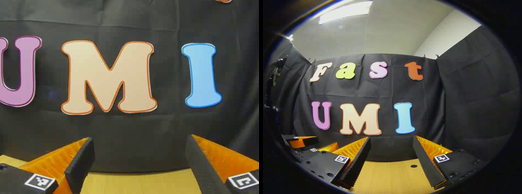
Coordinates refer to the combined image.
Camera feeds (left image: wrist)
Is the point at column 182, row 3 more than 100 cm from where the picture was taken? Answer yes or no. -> no
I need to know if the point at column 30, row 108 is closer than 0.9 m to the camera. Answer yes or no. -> yes
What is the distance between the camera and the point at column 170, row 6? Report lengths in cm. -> 60.7 cm
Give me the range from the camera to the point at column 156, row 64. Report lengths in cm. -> 62.0 cm
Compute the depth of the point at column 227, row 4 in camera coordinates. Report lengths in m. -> 0.626 m
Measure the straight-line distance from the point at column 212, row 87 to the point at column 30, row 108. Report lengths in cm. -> 71.4 cm
